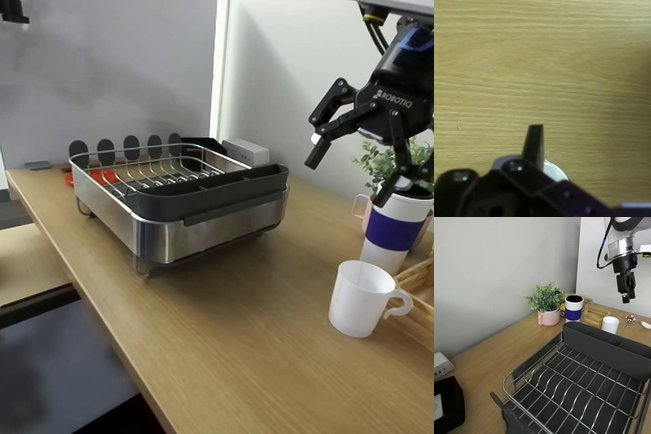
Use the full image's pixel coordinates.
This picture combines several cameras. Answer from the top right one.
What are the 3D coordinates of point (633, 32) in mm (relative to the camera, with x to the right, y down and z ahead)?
(112, -94, 371)

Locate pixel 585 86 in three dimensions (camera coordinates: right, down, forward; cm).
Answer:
(5.1, -2.6, 36.3)

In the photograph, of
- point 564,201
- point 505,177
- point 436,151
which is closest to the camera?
point 564,201

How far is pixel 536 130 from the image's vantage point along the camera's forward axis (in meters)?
0.150

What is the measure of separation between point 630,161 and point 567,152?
3.03 inches

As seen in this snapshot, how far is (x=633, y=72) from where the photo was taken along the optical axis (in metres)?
0.369

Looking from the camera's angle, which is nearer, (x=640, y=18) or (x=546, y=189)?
(x=546, y=189)

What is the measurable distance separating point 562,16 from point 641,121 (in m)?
0.158

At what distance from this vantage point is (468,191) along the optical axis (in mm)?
103

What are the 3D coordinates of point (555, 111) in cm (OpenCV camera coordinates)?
(1.6, 0.4, 36.0)

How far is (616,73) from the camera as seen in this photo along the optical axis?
1.205ft

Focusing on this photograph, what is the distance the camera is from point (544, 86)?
360 millimetres

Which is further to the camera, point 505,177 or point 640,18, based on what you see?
point 640,18

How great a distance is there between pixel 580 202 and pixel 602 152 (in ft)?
0.920

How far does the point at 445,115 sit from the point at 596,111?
16.9 cm

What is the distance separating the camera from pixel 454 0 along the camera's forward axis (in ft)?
1.171

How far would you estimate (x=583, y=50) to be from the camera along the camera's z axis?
0.365m

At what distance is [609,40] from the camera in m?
0.368

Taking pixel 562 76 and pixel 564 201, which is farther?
pixel 562 76

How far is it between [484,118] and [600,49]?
0.517 ft

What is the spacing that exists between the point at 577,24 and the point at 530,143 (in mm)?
262

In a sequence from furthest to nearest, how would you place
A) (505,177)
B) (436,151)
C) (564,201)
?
(436,151)
(505,177)
(564,201)

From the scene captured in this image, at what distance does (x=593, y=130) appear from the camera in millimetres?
362
